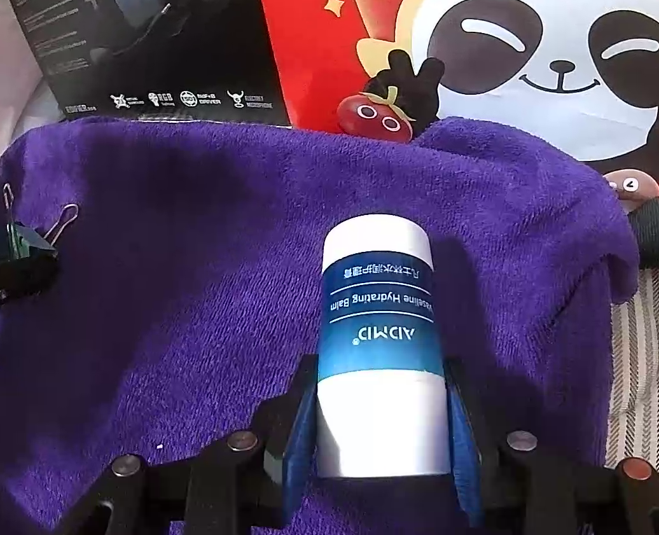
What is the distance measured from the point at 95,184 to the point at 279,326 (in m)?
0.138

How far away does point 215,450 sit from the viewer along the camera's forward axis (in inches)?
2.91

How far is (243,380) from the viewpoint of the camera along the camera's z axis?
0.131 m

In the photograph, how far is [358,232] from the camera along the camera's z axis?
11.7cm

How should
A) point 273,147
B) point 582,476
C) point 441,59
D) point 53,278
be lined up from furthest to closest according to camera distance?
point 53,278, point 273,147, point 441,59, point 582,476

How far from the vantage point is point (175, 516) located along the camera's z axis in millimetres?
67

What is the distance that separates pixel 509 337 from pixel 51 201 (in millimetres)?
252

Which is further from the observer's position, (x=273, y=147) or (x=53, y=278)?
(x=53, y=278)

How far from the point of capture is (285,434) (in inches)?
3.11

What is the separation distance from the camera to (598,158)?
0.125 meters

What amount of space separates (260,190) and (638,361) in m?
0.169

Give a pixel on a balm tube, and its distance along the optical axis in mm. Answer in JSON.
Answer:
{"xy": [380, 345], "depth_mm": 95}

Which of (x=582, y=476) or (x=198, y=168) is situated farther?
(x=198, y=168)

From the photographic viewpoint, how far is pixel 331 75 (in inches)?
5.75

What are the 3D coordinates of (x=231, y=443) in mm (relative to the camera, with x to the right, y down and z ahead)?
(-22, 37, 76)

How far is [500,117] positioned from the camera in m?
0.127

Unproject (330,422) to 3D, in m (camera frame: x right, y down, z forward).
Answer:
(0.000, 0.038, 0.092)

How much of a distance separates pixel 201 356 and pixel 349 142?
9.5cm
